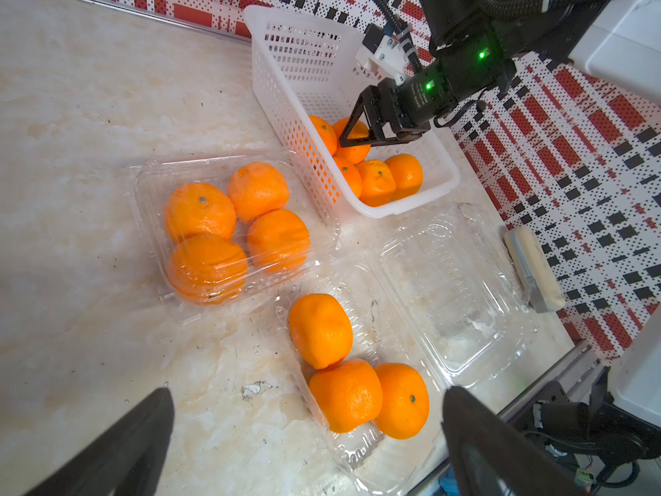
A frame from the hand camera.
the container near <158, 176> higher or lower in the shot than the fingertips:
higher
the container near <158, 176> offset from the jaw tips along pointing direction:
0.28 m
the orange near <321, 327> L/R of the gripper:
right
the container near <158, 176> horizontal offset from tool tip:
0.18 m left
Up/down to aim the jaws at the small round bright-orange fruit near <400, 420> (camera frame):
down
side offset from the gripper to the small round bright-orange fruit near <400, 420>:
0.10 m right
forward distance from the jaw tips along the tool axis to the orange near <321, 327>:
0.15 m
